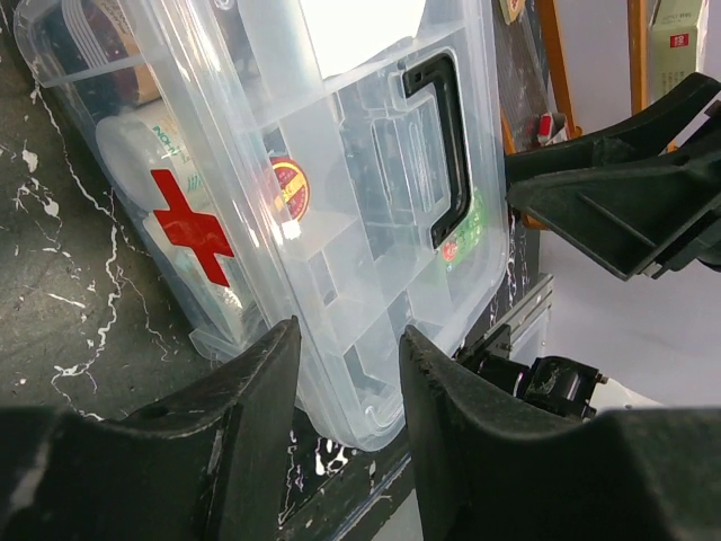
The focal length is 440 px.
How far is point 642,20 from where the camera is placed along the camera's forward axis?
333 mm

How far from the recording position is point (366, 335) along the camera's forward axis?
0.181m

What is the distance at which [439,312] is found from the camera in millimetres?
227

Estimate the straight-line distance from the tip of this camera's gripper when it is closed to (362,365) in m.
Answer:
0.040

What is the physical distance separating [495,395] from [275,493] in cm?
5.8

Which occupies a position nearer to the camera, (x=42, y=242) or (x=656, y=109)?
(x=42, y=242)

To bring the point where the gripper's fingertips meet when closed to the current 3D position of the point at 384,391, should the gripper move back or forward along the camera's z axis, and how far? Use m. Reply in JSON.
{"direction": "forward", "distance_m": 0.051}

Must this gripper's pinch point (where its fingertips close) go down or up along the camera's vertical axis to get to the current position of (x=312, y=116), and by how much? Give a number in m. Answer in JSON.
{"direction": "up", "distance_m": 0.069}

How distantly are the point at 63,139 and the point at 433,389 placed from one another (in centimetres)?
20.4

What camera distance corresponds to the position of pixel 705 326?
0.656 m

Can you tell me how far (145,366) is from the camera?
24.8 cm

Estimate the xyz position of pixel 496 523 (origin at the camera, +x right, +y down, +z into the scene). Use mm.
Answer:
(18, 31, 55)

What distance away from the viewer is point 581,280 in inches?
29.73

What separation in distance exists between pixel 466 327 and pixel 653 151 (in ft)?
0.499

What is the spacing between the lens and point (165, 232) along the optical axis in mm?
209

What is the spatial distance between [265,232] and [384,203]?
0.060 meters

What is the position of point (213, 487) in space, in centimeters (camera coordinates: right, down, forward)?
(-1.9, 2.9, 6.0)

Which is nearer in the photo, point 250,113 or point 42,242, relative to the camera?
point 250,113

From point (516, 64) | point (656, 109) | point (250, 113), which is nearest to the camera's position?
point (250, 113)

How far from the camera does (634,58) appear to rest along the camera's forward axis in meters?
0.351

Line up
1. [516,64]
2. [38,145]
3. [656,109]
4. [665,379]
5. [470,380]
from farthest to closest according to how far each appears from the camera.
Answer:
[665,379], [516,64], [656,109], [38,145], [470,380]

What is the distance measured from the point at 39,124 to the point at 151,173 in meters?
0.055

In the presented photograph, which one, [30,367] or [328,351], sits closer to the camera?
[328,351]

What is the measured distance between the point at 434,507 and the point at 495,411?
2.2cm

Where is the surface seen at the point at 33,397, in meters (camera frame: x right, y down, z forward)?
(-0.152, 0.059, 0.207)

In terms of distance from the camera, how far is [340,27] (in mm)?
151

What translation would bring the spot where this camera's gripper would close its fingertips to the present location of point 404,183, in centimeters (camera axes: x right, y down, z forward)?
(2.4, -5.7, 3.6)
